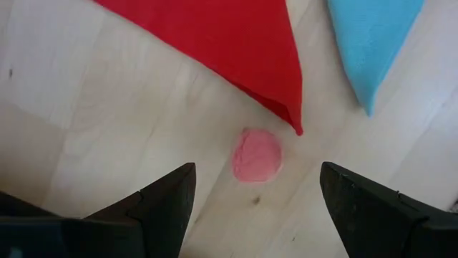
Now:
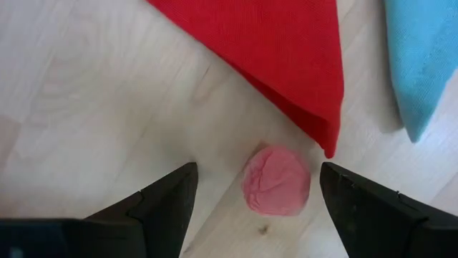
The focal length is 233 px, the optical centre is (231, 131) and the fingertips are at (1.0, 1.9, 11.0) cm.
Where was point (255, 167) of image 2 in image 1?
[238, 146]
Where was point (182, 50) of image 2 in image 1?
[176, 64]
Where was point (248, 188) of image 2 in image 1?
[234, 162]
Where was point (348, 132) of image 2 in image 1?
[314, 114]
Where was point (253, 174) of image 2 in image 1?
[237, 151]
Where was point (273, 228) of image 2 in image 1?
[263, 199]
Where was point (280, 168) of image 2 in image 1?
[258, 145]
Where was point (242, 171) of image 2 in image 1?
[231, 152]
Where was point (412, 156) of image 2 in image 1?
[370, 127]
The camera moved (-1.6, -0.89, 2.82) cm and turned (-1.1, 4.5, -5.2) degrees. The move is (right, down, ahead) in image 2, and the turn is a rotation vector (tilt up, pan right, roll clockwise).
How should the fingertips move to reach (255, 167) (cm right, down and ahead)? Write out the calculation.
Same point in image 1: (238, 146)
Lens distortion: small
With the camera's turn undone = (238, 146) rotated by (1.1, -4.5, 5.2) degrees = (219, 141)
Parallax in x = 219 - 255 = -36 px
Pixels from centre = 219 - 231 = -12 px
Depth = (focal length * move right - pixels from centre * move ahead) / parallax = (233 * (-1.6) - (-12) * 2.82) / (-36) = (-372.8 - (-33.84)) / (-36) = -338.96 / (-36) = 9.4 cm
Right of the camera = (x - centre x) * depth / focal length = (255 - 231) * 9.4 / 233 = 1.0 cm
Down from the camera = (y - centre y) * depth / focal length = (167 - 131) * 9.4 / 233 = 1.5 cm
Offset = (right, down, depth) - fingertips = (1.0, 1.5, 9.4) - (1.0, 1.9, 11.0) = (0.0, -0.4, -1.6) cm
Between the fingers? yes
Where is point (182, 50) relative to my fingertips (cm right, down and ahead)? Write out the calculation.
Same point in image 1: (176, 64)
Lens distortion: small
With the camera's turn undone = (176, 64) rotated by (1.1, -4.5, 5.2) degrees = (163, 52)
Parallax in x = 163 - 182 = -19 px
Pixels from centre = 163 - 231 = -68 px
Depth = (focal length * move right - pixels from centre * move ahead) / parallax = (233 * (-1.6) - (-68) * 2.82) / (-19) = (-372.8 - (-191.76)) / (-19) = -181.04 / (-19) = 9.5 cm
Right of the camera = (x - centre x) * depth / focal length = (182 - 231) * 9.5 / 233 = -2.0 cm
Down from the camera = (y - centre y) * depth / focal length = (50 - 131) * 9.5 / 233 = -3.3 cm
Offset = (right, down, depth) - fingertips = (-2.0, -3.3, 9.5) - (1.0, 1.9, 11.0) = (-3.0, -5.2, -1.5) cm
Between the fingers? no
